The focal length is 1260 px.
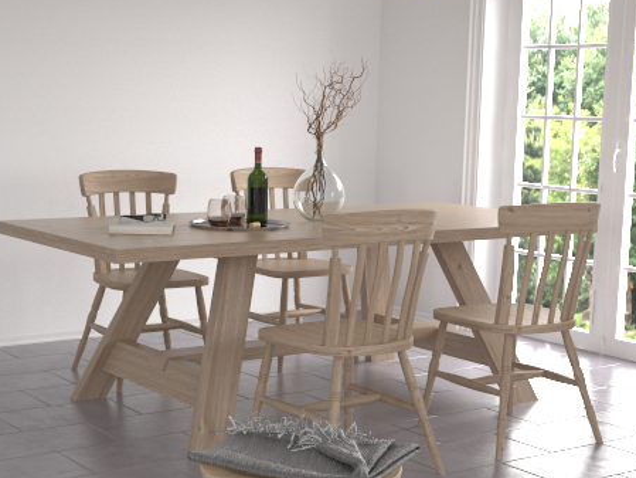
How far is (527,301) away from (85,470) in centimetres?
327

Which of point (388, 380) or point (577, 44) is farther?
point (577, 44)

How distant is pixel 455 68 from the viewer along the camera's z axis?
22.4 feet

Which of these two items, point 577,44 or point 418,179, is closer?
point 577,44

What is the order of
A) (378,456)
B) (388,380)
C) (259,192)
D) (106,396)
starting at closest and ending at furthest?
(378,456)
(259,192)
(106,396)
(388,380)

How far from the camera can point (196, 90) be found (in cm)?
665

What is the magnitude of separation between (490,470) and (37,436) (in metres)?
1.64

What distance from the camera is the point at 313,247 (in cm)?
453

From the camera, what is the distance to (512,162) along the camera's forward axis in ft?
22.3

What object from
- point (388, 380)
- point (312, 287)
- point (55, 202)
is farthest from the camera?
point (312, 287)

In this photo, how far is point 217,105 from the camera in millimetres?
6738

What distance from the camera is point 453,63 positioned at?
22.5 feet

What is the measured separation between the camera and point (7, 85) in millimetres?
6030

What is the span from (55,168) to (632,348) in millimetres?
2978

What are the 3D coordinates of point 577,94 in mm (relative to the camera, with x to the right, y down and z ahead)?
(1306, -726, 6422)

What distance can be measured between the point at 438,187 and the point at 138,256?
10.4 feet

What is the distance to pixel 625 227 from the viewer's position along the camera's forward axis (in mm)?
6215

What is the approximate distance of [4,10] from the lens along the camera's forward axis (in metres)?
5.98

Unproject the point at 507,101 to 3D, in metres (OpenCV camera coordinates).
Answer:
(1.02, -0.74, 6.83)

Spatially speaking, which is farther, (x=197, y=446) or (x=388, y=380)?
(x=388, y=380)

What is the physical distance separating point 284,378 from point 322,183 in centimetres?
104

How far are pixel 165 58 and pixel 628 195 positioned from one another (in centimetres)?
243

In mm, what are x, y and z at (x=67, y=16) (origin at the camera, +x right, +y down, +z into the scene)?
(-1229, -1087, 6177)
